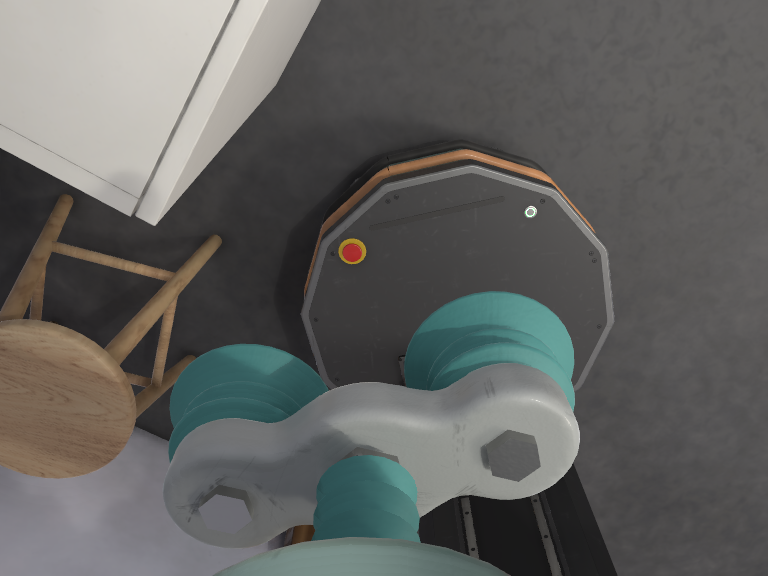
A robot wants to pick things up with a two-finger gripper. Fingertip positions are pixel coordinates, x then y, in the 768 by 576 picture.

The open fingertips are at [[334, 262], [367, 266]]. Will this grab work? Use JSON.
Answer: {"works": false, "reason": "misses"}

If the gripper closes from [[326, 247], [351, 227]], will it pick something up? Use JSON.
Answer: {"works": false, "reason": "misses"}

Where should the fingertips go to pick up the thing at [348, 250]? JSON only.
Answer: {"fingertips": [[335, 249], [368, 252]]}

